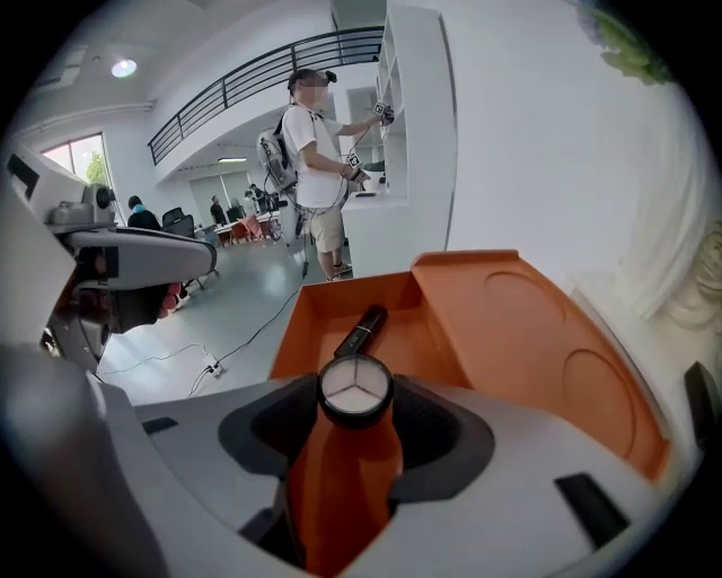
Give a pixel on a round pale-faced cap, and its distance along the optical axis in cm. (Use "none" if it's out of view.)
(355, 390), 9.5cm
Distance from camera to point (384, 339): does it exceed 30cm?
no
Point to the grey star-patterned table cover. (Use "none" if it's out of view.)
none
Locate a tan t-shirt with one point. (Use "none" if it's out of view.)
none
